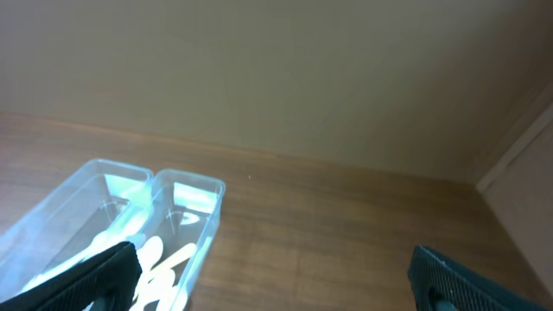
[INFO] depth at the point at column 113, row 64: 65 cm
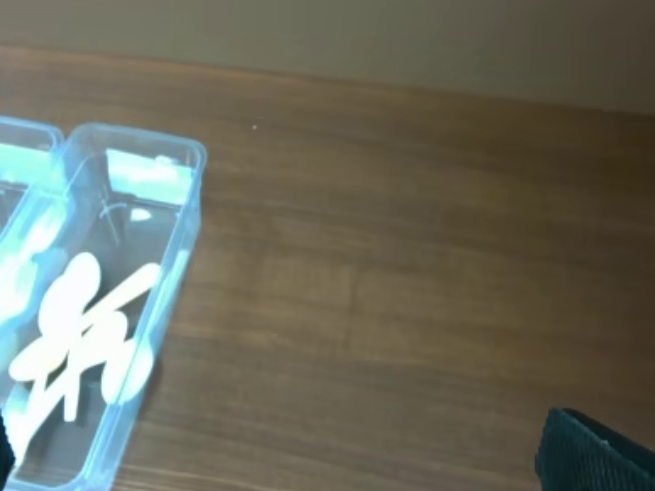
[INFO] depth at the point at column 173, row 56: 70 cm
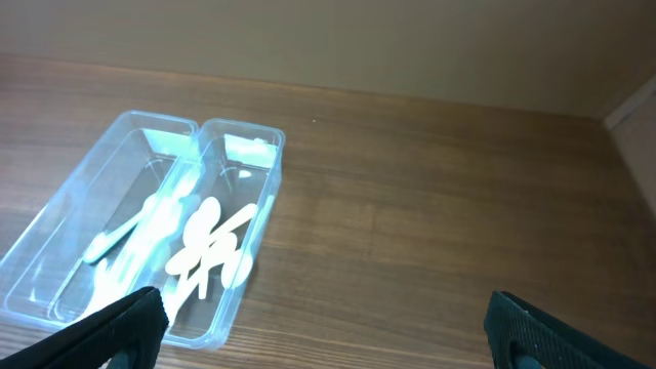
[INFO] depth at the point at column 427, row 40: 60 cm
